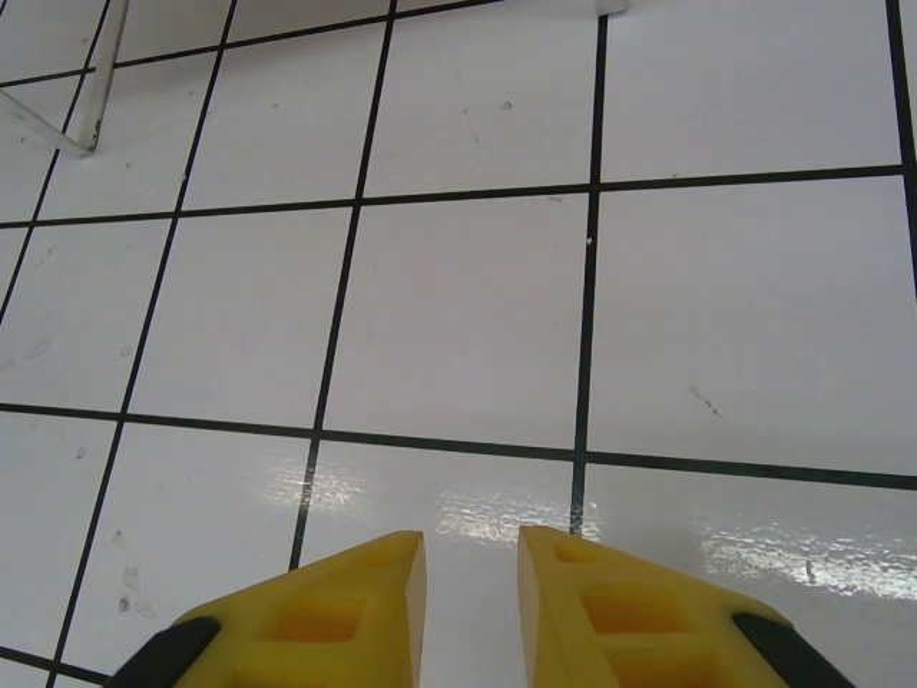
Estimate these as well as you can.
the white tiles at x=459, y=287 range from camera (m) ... 0.218
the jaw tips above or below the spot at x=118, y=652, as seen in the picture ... above
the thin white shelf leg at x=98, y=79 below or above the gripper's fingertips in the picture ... above
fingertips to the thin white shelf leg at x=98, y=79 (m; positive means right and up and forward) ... [-0.212, 0.068, 0.292]
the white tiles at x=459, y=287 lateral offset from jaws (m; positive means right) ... -0.002
